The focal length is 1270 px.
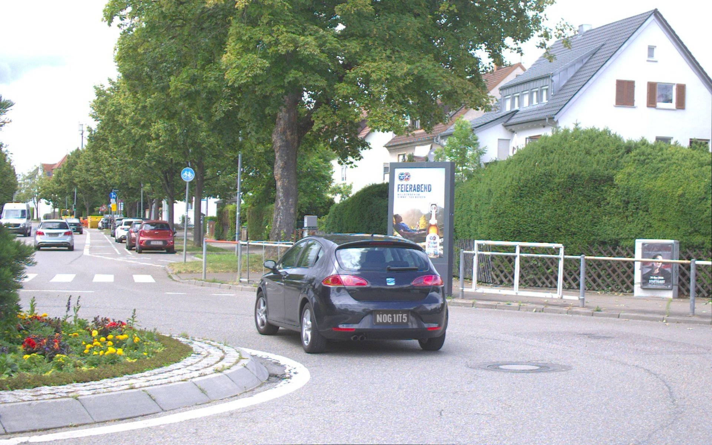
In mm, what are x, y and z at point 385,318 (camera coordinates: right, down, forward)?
(360, 1134, 14382)

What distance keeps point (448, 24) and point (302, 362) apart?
2613 cm

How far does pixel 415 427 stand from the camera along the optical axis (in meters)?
9.79

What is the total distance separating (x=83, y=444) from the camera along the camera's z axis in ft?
28.9

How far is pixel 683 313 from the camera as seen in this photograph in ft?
72.1

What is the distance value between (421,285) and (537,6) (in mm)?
24387

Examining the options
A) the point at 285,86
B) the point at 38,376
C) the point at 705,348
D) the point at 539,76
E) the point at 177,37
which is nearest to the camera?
the point at 38,376

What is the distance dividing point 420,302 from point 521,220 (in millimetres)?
12247

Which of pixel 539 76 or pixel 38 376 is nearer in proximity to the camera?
pixel 38 376

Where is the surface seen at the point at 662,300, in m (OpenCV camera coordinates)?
(5.99, 1.58, 24.59)

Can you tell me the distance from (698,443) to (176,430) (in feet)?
12.6

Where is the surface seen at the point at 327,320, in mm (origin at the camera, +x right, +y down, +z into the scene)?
(-307, 1204, 14988)

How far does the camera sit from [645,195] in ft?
82.8

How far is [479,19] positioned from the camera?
37.0 m

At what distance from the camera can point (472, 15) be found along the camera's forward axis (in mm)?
37038

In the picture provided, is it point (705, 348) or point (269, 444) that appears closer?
point (269, 444)

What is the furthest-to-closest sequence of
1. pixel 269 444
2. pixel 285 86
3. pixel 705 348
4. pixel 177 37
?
pixel 177 37, pixel 285 86, pixel 705 348, pixel 269 444

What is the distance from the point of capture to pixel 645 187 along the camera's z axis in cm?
2522

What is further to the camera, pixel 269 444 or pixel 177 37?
pixel 177 37

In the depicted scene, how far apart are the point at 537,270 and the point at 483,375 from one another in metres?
13.2

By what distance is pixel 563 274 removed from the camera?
86.3 feet

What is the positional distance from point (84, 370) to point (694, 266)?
12.4m

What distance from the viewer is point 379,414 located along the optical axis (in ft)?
34.7
